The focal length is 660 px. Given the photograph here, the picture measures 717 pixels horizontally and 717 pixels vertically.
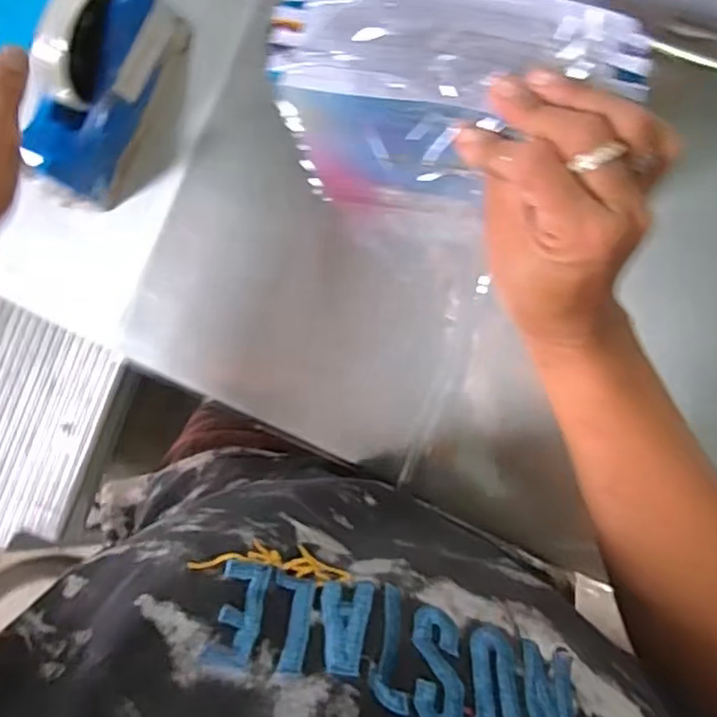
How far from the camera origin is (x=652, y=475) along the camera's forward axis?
1.021 ft

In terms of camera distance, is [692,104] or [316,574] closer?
[316,574]

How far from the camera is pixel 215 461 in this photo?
1.771ft

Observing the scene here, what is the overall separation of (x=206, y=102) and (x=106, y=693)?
41.1 cm

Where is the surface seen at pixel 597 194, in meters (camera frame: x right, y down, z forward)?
(0.089, -0.065, 0.252)

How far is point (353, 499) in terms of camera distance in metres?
0.359

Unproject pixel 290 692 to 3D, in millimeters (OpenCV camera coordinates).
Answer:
(-22, 98, 213)

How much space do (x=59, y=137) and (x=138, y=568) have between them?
1.016 ft

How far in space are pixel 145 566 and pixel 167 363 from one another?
9.78 inches

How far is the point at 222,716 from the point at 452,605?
10.5 centimetres

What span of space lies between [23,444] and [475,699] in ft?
2.890

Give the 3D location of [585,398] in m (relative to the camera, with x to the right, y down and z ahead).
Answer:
(0.100, 0.014, 0.313)

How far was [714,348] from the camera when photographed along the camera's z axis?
48.3cm

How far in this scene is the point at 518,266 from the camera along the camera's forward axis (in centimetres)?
28.6

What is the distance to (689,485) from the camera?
314 millimetres

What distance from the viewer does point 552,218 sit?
0.840 ft

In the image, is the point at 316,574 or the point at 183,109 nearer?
the point at 316,574

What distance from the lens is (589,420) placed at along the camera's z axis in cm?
31.6

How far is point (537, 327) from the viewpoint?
303 millimetres

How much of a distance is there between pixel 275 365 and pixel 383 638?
256mm
